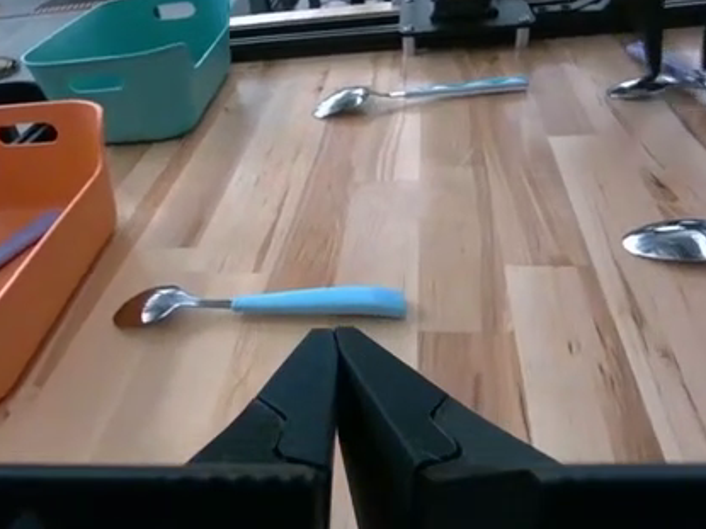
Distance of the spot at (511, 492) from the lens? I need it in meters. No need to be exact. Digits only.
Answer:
0.04
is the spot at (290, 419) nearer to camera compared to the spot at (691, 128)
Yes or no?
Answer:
yes
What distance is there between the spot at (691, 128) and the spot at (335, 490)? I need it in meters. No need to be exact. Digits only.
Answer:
0.35
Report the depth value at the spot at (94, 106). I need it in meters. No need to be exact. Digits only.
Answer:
0.32
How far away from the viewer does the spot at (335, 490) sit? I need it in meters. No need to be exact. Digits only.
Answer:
0.21
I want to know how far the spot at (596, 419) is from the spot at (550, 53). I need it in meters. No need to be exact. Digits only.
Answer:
0.40
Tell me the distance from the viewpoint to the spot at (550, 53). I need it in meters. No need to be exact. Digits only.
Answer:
0.53
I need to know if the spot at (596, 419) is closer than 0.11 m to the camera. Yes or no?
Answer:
no
